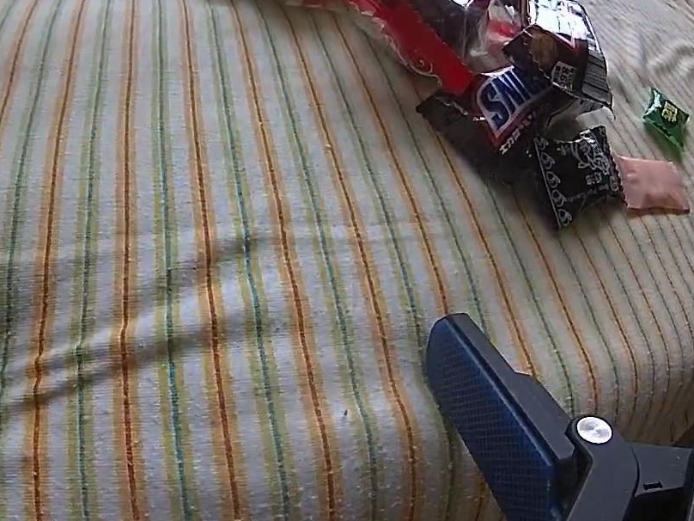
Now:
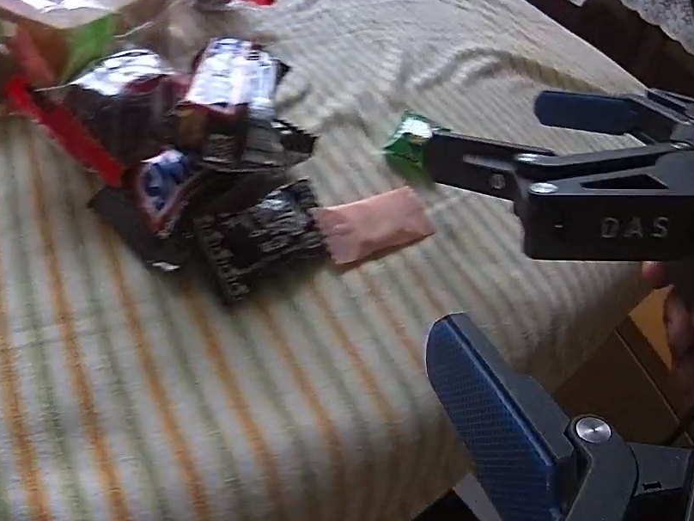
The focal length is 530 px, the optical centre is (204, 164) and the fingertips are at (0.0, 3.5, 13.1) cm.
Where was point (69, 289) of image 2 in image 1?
[415, 188]
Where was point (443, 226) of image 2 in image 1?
[691, 203]
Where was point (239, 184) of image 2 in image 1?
[562, 115]
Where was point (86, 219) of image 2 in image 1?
[417, 122]
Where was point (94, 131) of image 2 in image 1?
[442, 35]
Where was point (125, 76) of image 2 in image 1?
out of view
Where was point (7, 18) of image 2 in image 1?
out of view
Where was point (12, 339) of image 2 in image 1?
[366, 231]
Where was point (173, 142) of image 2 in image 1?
[517, 62]
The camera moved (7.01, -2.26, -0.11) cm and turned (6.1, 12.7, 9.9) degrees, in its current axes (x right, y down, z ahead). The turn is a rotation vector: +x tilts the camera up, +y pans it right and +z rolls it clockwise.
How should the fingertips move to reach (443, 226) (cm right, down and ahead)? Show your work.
Same point in image 1: (691, 203)
Lens distortion: too large to triangulate
Depth by eye ≈ 18.5 cm
Right of the camera ≈ 9.0 cm
Down from the camera ≈ 2.3 cm
Offset = (right, down, depth) − fingertips = (9.0, 2.3, 18.5) − (0.0, 3.5, 13.1) = (9.0, -1.2, 5.4) cm
Between the fingers? no
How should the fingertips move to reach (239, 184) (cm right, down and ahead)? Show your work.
Same point in image 1: (562, 115)
Lens distortion: too large to triangulate
Depth by eye ≈ 18.1 cm
Right of the camera = (x − centre x) × depth ÷ focal length = (239 − 204) × 18.1 ÷ 530 = 1.2 cm
Down from the camera = (y − centre y) × depth ÷ focal length = (184 − 164) × 18.1 ÷ 530 = 0.7 cm
Offset = (right, down, depth) − fingertips = (1.2, 0.7, 18.1) − (0.0, 3.5, 13.1) = (1.2, -2.8, 5.0) cm
Between the fingers? no
